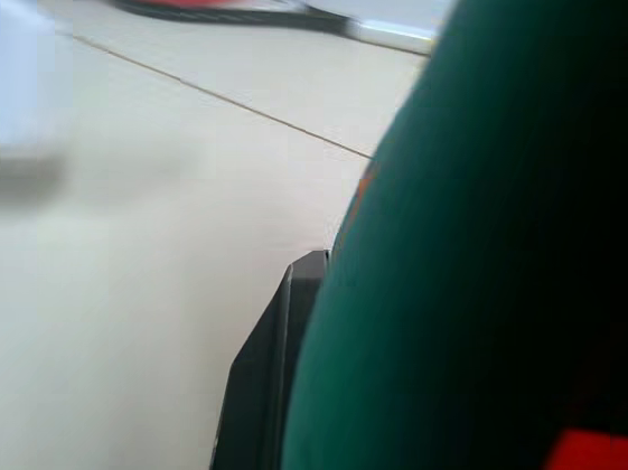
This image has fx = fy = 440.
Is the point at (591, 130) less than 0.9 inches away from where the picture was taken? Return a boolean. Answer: False
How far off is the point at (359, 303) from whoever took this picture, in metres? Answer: 0.062 metres
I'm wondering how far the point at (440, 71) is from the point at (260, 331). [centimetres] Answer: 5.1 centimetres
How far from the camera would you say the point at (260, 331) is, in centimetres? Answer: 7.6 centimetres
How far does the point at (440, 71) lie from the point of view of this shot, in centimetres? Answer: 6.4 centimetres
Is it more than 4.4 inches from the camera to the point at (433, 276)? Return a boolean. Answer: False
